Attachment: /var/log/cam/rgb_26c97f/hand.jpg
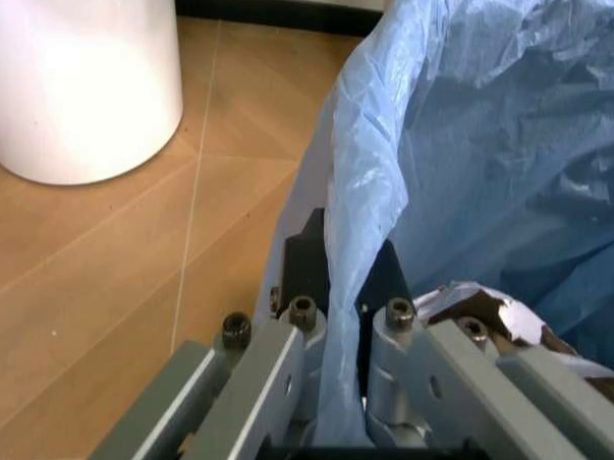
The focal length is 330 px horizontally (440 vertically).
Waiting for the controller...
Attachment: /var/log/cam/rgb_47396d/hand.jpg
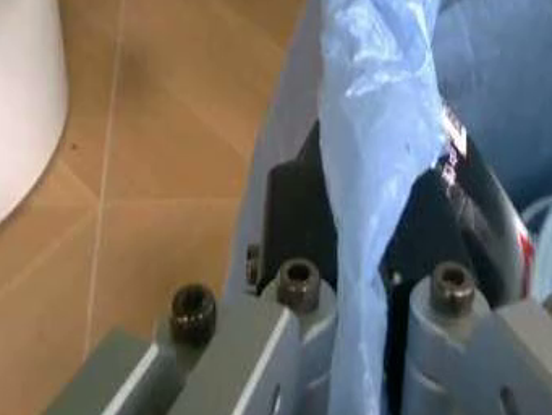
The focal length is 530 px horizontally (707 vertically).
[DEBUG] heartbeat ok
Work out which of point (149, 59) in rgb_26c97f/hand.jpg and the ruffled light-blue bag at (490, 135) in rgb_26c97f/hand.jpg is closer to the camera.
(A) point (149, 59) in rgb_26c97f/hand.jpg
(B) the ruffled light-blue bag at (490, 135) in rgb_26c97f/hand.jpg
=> (B) the ruffled light-blue bag at (490, 135) in rgb_26c97f/hand.jpg
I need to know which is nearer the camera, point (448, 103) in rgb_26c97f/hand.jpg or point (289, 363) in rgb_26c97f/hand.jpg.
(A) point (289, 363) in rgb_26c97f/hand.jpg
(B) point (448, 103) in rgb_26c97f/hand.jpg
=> (A) point (289, 363) in rgb_26c97f/hand.jpg
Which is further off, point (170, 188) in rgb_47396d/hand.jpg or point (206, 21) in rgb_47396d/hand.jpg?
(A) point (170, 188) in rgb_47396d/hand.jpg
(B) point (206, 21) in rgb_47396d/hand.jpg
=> (B) point (206, 21) in rgb_47396d/hand.jpg
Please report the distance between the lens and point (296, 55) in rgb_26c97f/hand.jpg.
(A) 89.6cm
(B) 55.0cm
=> (A) 89.6cm
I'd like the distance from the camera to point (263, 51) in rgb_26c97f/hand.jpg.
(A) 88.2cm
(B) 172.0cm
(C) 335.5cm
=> (A) 88.2cm
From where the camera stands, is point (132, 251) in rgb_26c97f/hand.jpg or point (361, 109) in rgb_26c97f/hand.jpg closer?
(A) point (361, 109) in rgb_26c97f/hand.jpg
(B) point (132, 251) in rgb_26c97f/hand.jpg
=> (A) point (361, 109) in rgb_26c97f/hand.jpg
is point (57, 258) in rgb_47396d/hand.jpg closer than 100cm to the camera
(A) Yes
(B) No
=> (A) Yes
